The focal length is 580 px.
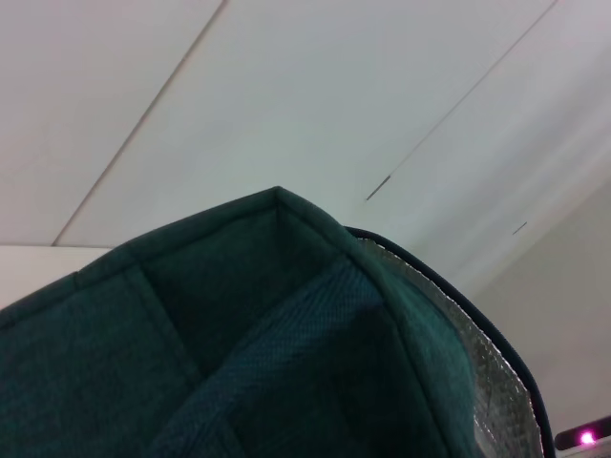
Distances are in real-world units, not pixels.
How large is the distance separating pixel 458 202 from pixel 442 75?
37.5 centimetres

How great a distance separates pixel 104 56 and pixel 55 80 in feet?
0.100

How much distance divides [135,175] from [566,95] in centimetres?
63.3

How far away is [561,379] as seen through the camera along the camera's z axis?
156.7cm

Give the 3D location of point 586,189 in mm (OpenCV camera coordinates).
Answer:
(684, -101, 1399)

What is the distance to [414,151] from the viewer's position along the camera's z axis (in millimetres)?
664

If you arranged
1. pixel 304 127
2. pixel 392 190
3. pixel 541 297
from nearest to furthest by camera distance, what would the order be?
pixel 304 127
pixel 392 190
pixel 541 297

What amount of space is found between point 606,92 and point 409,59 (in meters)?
0.545

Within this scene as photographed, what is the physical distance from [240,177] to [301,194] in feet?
0.331

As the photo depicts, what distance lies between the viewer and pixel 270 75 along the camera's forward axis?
428mm

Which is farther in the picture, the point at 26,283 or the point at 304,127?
the point at 304,127

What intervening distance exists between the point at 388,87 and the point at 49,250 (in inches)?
12.50

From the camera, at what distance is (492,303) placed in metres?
1.651

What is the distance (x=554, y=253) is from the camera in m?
1.573

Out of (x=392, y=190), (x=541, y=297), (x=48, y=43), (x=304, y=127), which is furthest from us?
(x=541, y=297)

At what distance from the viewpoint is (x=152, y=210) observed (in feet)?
1.585

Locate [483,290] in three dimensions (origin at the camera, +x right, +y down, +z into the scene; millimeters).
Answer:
(523, 168, 1662)

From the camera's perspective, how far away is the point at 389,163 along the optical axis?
2.147 ft

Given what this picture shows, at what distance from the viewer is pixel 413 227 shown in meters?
0.883

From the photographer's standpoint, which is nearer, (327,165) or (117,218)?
(117,218)

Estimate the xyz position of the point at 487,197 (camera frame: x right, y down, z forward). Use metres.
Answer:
(0.312, -0.058, 0.970)

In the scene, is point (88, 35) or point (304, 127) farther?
point (304, 127)

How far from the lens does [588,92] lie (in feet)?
2.795
